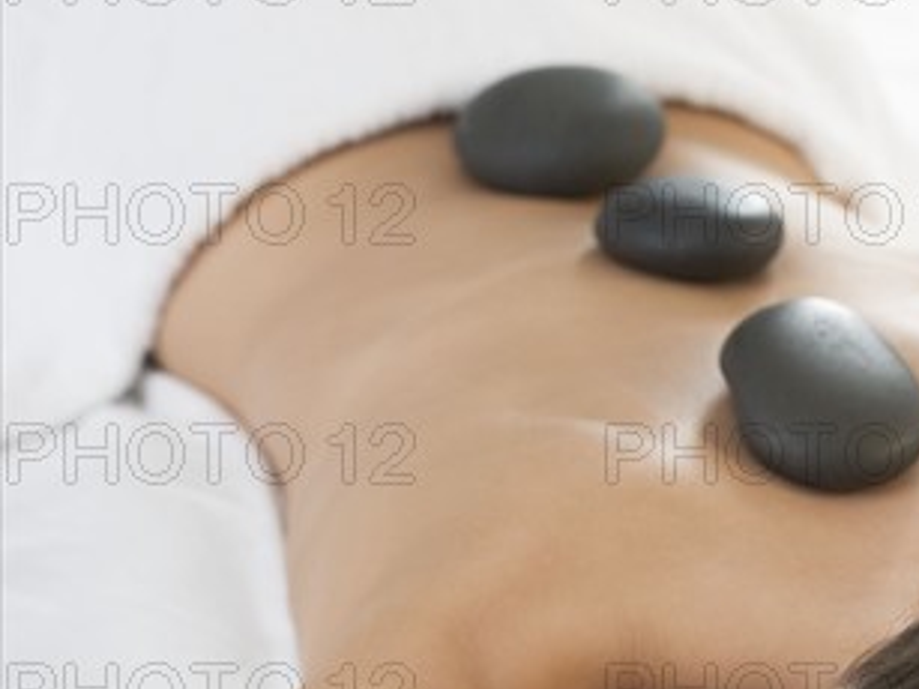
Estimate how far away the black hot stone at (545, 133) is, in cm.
162.2
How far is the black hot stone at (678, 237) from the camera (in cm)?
155.5
